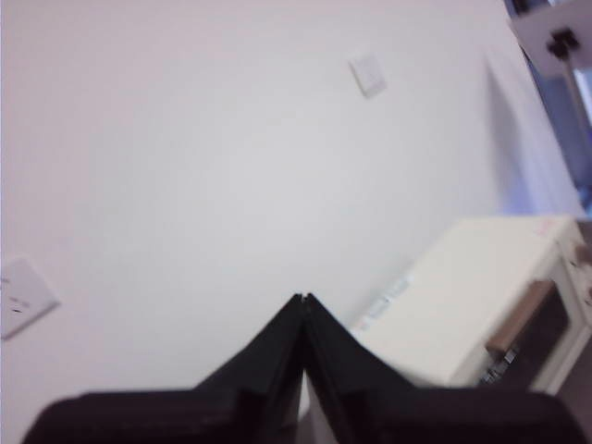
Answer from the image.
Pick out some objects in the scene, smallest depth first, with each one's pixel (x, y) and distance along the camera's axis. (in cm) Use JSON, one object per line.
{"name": "white wall socket", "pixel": [25, 297], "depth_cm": 60.6}
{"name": "white light switch", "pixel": [366, 69], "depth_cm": 102.8}

